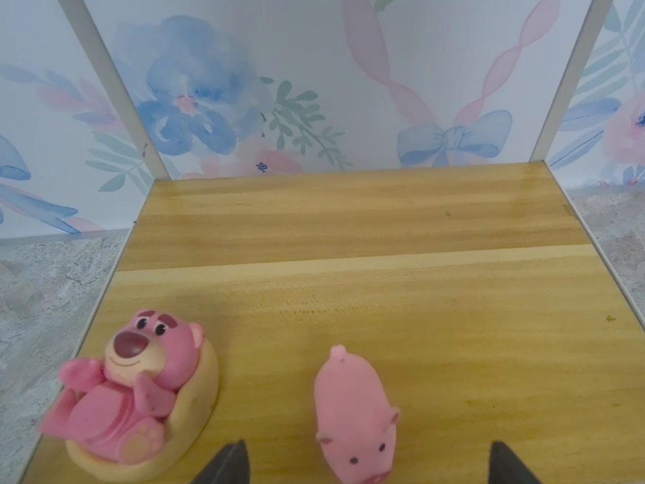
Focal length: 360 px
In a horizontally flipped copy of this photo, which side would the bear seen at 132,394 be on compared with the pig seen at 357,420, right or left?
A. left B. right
B
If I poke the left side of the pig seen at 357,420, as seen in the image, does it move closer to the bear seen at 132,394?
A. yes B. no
B
